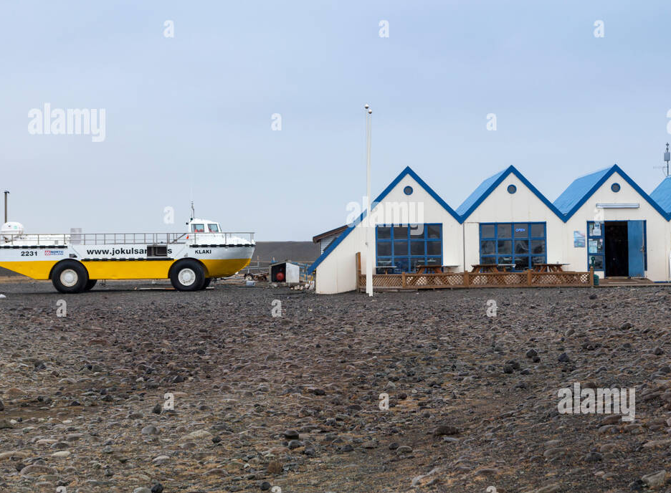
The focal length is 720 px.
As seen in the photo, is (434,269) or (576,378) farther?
(434,269)

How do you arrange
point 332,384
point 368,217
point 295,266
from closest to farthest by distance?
point 332,384 < point 368,217 < point 295,266

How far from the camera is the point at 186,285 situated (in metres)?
31.7

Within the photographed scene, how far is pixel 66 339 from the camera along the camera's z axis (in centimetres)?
1510

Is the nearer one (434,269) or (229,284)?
(434,269)

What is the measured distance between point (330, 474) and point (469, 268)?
23460 millimetres

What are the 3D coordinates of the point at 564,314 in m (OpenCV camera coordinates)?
(5.29, 1.58, 16.42)

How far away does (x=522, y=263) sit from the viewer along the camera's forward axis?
29061 mm

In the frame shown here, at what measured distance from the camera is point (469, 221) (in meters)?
29.2

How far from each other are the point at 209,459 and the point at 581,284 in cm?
2242

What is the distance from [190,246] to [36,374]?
20.1 m

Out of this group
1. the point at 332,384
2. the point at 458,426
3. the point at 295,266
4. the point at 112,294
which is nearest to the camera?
the point at 458,426

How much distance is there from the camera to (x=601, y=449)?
19.0 ft

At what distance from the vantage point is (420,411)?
874cm

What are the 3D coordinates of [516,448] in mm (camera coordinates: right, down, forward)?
(1623, 1811, 6400)

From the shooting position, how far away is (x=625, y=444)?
230 inches

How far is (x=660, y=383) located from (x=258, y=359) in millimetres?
6972

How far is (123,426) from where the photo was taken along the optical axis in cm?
861

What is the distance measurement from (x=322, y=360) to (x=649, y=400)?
597 cm

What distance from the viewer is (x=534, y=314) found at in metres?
17.0

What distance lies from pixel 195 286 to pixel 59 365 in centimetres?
1926

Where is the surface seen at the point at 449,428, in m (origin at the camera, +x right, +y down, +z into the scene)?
(1.21, 1.93, 7.64)
